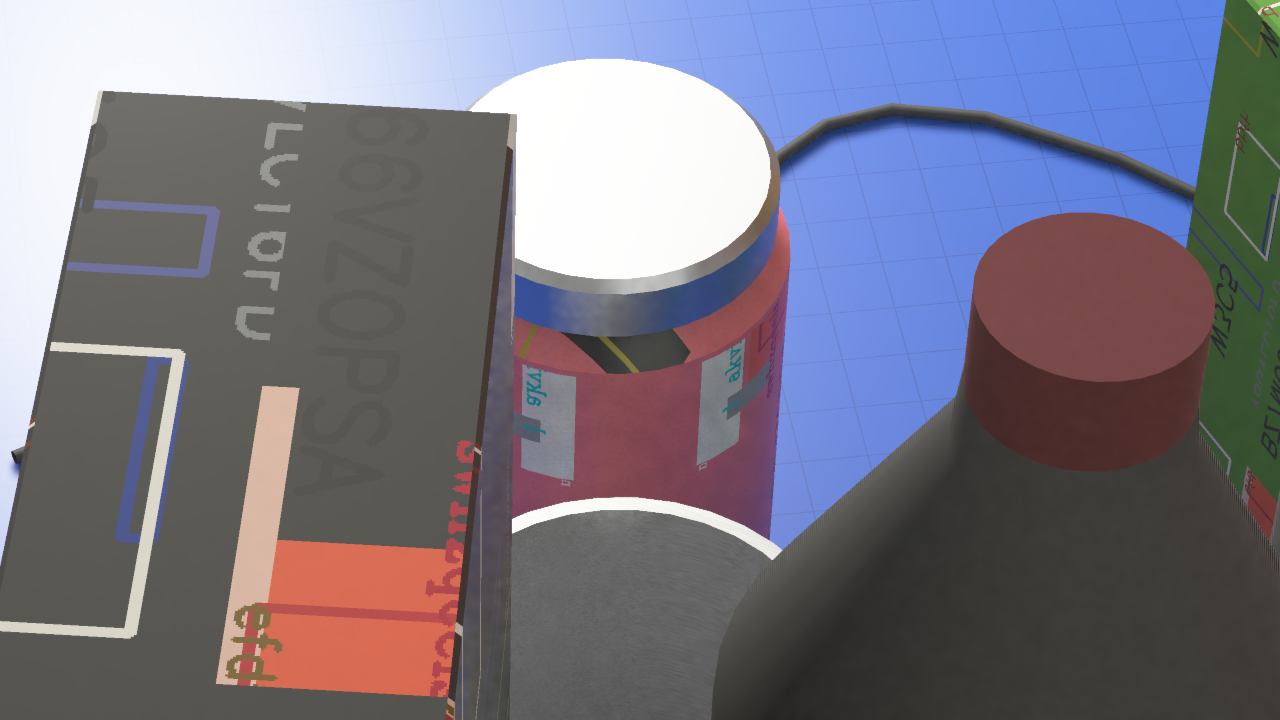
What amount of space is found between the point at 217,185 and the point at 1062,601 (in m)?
0.121

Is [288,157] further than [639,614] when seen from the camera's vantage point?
No

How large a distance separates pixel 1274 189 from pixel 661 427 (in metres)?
0.125

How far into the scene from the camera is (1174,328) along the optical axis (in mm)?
544

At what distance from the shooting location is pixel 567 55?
1.046 metres

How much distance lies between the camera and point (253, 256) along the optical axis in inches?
22.07

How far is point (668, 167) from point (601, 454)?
56mm

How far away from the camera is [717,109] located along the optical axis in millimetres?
847

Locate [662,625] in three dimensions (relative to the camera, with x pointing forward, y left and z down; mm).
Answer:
(810, -4, 49)

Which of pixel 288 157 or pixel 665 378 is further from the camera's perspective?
pixel 665 378

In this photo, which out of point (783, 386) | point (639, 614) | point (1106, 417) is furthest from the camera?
point (783, 386)

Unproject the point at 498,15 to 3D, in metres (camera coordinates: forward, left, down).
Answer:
(1.055, 0.034, -0.082)

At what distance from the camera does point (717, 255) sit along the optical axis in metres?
0.820

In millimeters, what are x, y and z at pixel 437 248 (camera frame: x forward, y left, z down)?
(562, 26, -14)

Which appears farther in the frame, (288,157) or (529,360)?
(529,360)

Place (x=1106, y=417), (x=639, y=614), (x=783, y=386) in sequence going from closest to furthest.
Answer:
(x=1106, y=417)
(x=639, y=614)
(x=783, y=386)

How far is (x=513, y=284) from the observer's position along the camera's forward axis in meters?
0.600

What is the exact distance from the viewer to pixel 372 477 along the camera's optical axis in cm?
53.4

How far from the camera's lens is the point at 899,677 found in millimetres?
569

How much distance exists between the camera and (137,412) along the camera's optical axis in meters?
0.541

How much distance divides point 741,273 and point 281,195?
26.6 cm

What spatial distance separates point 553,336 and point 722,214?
0.039 metres

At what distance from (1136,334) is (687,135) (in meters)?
0.306
